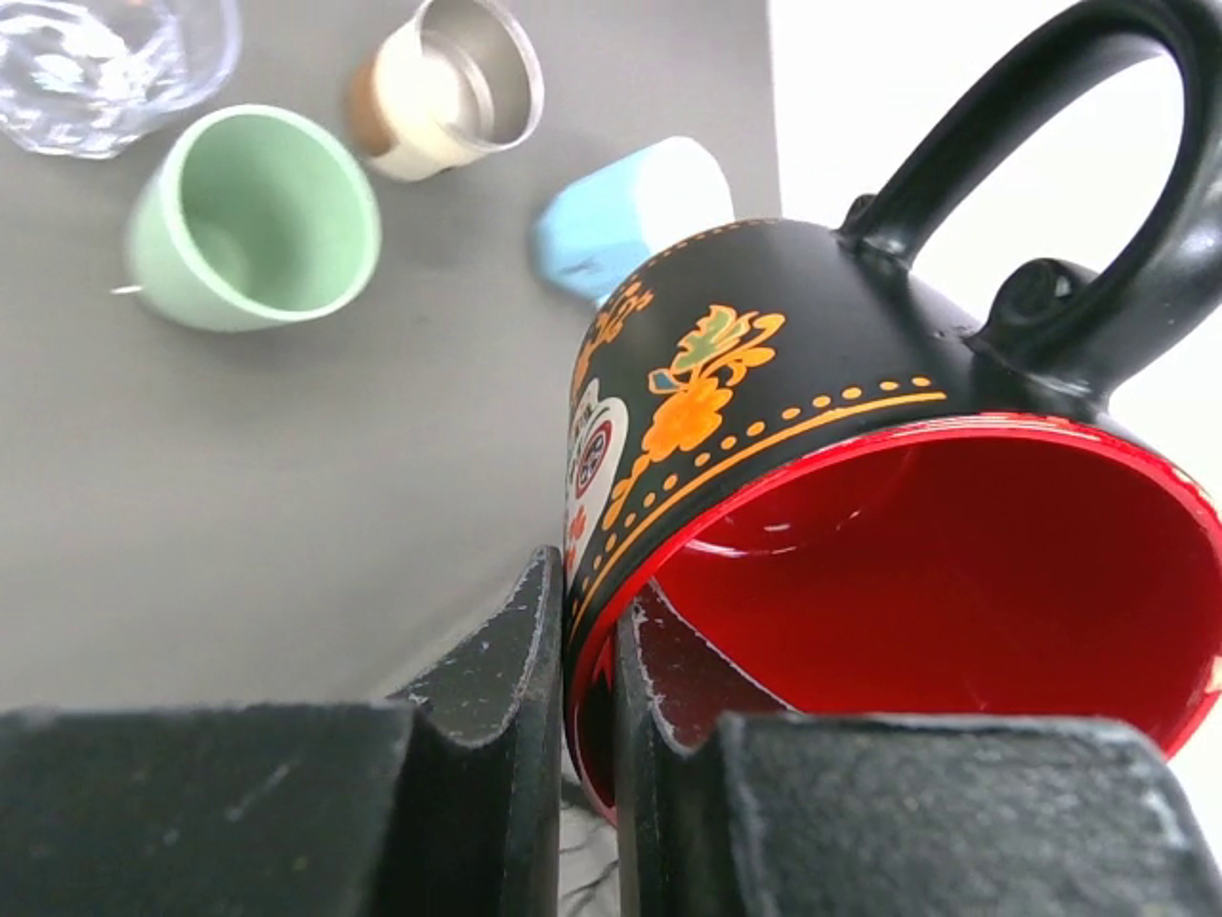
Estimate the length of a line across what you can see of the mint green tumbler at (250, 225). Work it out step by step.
Real span: about 7.8 cm
Endpoints: (233, 108), (266, 327)
Span in pixels = sqrt((266 - 233)^2 + (327 - 108)^2) = 221 px
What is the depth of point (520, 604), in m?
0.112
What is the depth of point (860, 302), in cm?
12.2
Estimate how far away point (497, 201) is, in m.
0.482
